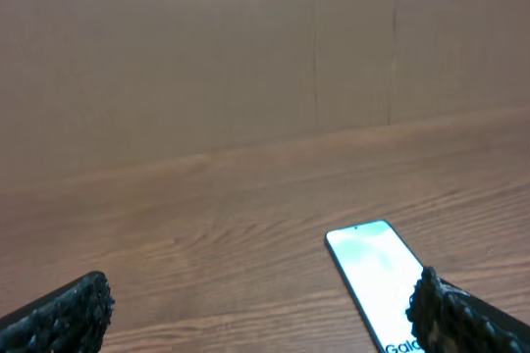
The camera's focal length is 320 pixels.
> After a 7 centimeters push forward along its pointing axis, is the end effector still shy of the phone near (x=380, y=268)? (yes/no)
yes
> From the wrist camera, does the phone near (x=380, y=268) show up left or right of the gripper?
From what I can see, right.
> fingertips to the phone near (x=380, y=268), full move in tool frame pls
Move the gripper 11.1 centimeters to the right, 14.3 centimeters down and 16.8 centimeters forward.
